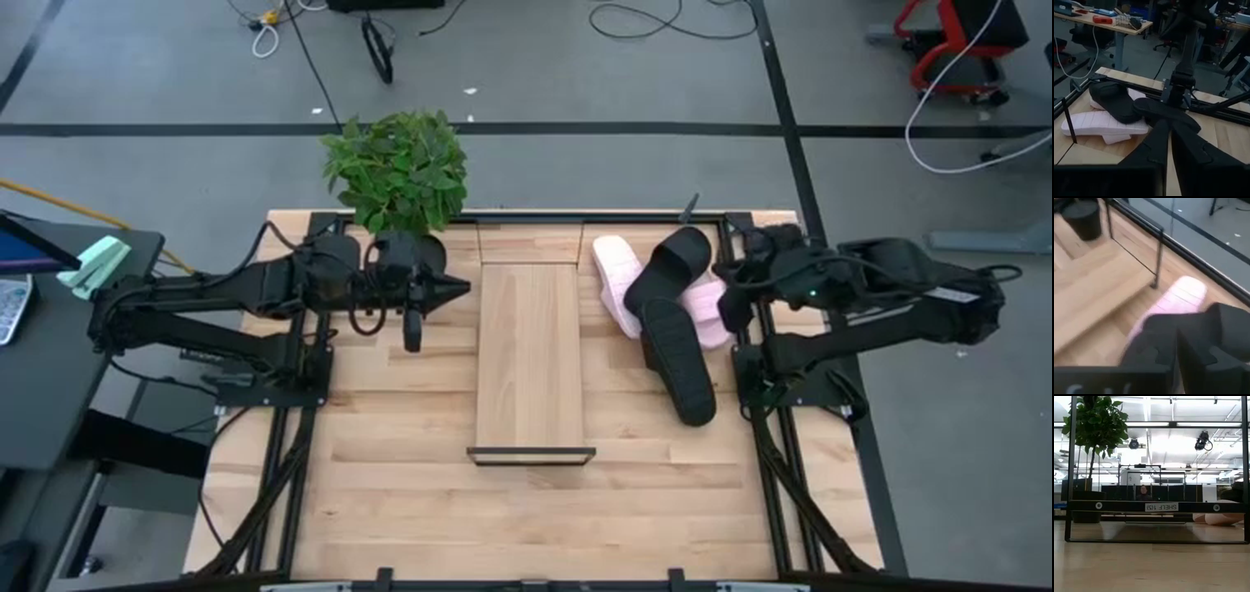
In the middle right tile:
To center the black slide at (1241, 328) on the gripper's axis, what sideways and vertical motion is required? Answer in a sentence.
Correction is 13.4 cm to the right and 10.9 cm down.

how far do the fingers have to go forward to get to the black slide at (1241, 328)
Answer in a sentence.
I'd say 17.9 cm.

